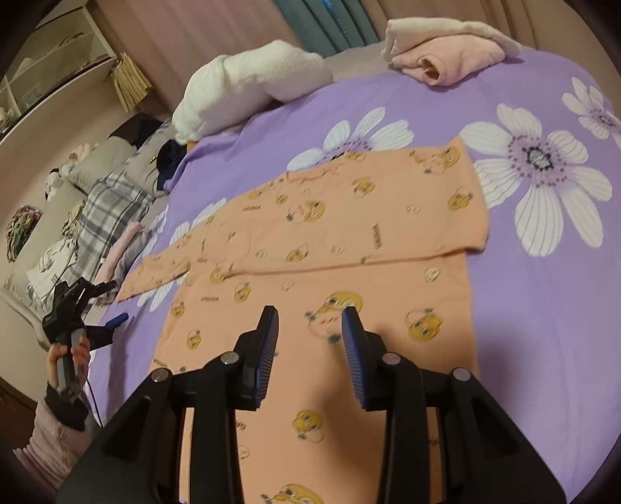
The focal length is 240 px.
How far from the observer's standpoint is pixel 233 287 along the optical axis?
0.266 meters

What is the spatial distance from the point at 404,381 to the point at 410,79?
1.621 ft

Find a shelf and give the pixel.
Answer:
[51,58]

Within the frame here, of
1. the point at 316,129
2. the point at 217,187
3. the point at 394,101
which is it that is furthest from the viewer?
the point at 217,187

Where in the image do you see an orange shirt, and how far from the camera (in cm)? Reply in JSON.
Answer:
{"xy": [349, 248], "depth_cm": 21.8}

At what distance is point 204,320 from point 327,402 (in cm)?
17.7

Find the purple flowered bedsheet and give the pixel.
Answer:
[543,310]

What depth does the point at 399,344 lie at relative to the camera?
147 mm

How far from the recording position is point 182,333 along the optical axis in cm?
25.5

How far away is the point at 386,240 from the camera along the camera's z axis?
0.202 m

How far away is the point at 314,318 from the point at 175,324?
203mm

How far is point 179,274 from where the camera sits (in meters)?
0.359

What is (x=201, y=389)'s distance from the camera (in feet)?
0.199

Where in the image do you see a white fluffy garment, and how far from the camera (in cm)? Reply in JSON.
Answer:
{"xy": [248, 89], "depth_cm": 43.5}

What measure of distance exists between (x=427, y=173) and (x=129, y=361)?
0.519 meters

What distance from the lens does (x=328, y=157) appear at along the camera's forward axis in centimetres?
36.5

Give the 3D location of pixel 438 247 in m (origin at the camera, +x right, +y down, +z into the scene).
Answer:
(0.102, -0.005, 0.172)

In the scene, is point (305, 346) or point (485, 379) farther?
point (305, 346)

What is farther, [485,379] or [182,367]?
[182,367]

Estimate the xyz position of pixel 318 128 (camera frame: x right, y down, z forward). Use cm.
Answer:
(1.5, -25.1, 43.0)

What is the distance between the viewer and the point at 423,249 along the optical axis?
7.06 inches
